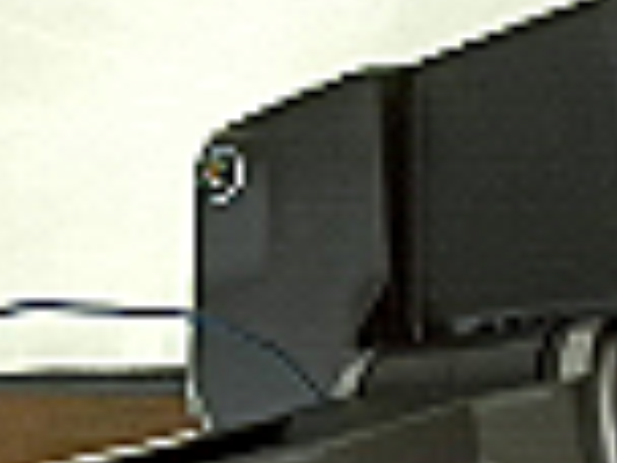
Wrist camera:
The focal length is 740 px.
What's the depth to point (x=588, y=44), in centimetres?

~51.3 cm

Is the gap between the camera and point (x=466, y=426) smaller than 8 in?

No

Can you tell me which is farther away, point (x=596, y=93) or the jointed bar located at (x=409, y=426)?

Point (x=596, y=93)

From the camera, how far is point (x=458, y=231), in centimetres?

~55.9 cm

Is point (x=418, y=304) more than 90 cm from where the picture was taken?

No

